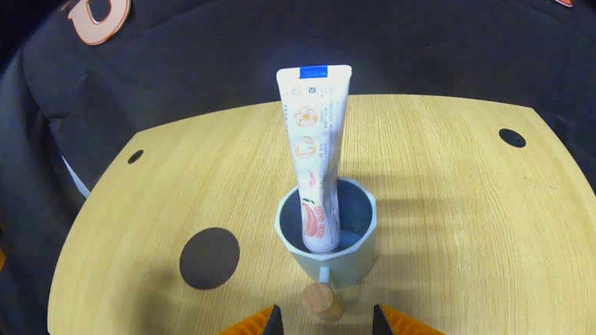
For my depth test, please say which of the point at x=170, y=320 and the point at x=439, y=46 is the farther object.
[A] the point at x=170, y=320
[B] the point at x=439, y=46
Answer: [B] the point at x=439, y=46
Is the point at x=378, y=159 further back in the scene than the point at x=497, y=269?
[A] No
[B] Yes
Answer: [B] Yes
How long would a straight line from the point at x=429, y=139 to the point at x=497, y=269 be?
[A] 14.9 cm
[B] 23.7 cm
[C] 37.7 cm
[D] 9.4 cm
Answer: [B] 23.7 cm
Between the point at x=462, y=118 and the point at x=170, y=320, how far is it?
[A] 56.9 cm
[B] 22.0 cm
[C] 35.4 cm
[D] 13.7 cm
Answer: [A] 56.9 cm
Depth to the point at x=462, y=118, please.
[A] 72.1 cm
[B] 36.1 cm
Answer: [B] 36.1 cm
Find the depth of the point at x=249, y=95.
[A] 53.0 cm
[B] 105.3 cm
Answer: [A] 53.0 cm
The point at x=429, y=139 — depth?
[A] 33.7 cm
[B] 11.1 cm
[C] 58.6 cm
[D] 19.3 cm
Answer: [A] 33.7 cm
